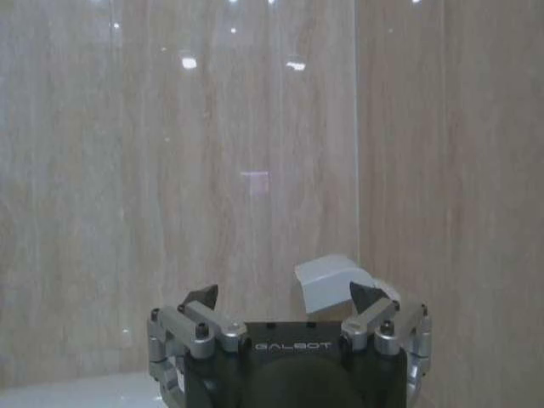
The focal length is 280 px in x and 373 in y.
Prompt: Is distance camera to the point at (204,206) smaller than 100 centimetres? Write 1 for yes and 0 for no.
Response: 1

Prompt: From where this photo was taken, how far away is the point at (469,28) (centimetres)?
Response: Approximately 30.5 centimetres.

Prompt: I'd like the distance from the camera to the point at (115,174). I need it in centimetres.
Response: Approximately 50.4 centimetres.

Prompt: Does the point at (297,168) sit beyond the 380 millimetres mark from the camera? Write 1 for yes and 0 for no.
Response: 1

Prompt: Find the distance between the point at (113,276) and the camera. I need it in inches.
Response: Approximately 19.9 inches.

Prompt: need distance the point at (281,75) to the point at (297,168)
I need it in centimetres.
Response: Approximately 14.5 centimetres.

